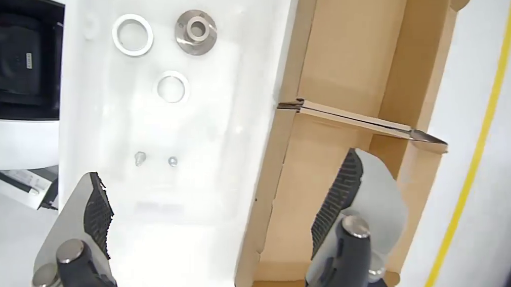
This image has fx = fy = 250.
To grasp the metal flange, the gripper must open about 0.056 m.
